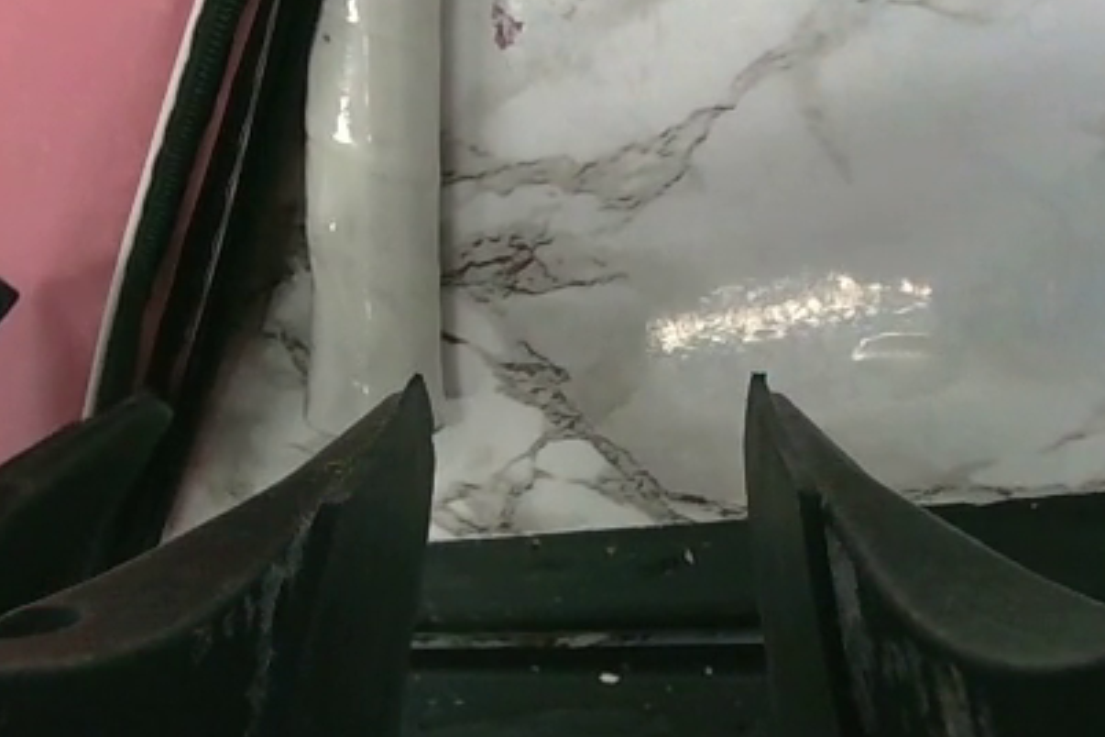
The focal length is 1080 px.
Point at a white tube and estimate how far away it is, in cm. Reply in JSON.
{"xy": [377, 53], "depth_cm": 20.1}
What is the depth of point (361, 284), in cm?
21.5
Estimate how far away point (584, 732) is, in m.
0.260
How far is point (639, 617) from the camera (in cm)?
24.7
